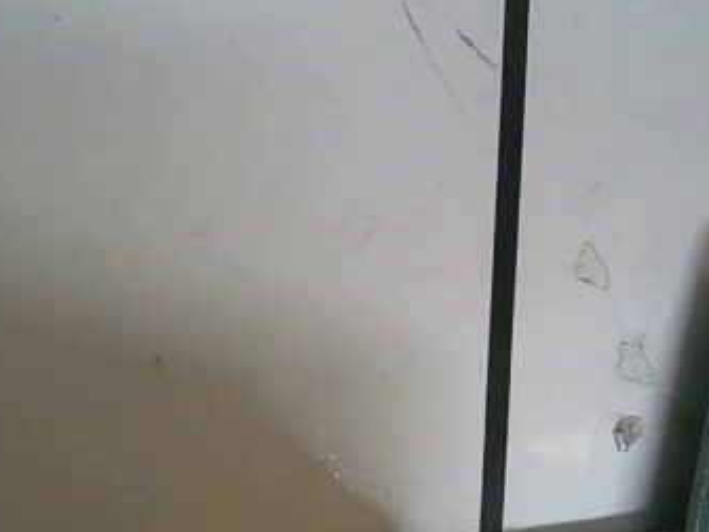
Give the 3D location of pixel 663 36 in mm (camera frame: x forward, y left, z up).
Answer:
(112, -42, 31)

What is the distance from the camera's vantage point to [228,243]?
79 mm

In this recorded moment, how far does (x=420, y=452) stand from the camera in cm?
9.4

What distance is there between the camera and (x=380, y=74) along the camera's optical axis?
87 millimetres

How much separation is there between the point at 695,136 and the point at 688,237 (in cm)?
1.5

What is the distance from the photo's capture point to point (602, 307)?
0.361ft

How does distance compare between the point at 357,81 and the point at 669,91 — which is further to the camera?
the point at 669,91

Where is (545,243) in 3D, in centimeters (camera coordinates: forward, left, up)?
(10.3, -2.4, 0.3)

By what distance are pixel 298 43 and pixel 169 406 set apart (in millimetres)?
36

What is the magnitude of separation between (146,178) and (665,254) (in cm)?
7.6

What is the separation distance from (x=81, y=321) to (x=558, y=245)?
0.193 feet

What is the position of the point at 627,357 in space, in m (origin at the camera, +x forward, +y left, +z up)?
(0.114, -0.038, -0.013)

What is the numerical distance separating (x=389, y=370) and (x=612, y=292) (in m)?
0.038

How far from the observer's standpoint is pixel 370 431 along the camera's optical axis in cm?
9.0

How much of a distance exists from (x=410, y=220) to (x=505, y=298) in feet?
0.057

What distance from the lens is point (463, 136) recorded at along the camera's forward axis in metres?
0.094

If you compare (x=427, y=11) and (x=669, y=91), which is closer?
(x=427, y=11)

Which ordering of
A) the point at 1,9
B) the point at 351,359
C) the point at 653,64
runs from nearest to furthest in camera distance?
the point at 1,9 → the point at 351,359 → the point at 653,64

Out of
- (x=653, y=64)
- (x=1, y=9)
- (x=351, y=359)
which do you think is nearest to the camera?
(x=1, y=9)

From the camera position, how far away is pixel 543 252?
10.3 cm

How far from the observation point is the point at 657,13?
111mm

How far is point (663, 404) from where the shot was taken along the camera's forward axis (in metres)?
0.120

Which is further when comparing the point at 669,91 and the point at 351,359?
the point at 669,91
